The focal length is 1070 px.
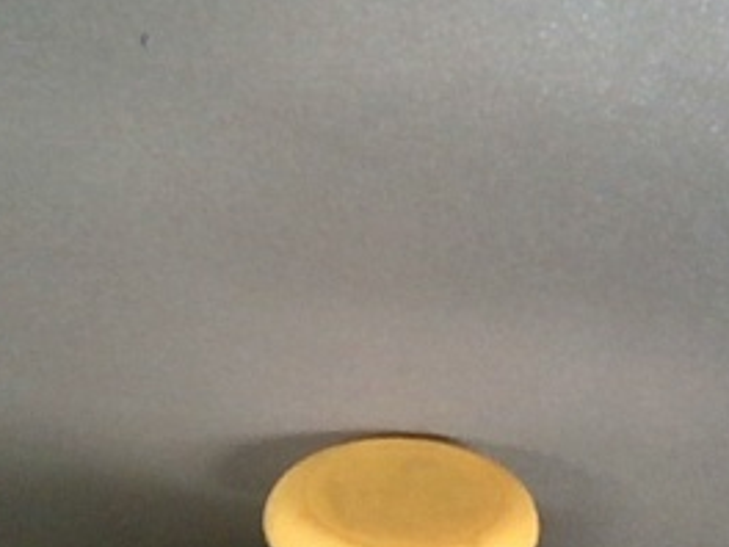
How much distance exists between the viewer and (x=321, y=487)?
0.15 m

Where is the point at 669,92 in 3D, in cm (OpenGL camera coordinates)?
(4.5, 2.7, -15.7)

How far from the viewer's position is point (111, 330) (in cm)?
16.2

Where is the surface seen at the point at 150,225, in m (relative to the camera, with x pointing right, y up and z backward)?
(-0.030, 0.007, -0.158)

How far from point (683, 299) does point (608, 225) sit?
0.02 metres

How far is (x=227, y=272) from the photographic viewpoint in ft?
0.53

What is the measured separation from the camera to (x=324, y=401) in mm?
167

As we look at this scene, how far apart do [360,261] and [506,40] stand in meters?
0.04

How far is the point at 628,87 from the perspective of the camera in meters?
0.16

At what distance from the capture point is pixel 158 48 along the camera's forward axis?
15.2 cm

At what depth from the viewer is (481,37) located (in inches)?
6.06

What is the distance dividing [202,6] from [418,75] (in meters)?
0.03

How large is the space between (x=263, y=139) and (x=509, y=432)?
59mm

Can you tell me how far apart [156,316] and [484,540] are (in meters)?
0.06

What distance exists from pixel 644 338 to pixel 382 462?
0.05 m

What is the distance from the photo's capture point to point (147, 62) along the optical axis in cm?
15.3

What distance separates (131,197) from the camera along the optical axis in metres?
0.16

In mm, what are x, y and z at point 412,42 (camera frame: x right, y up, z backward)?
(7, 32, -154)
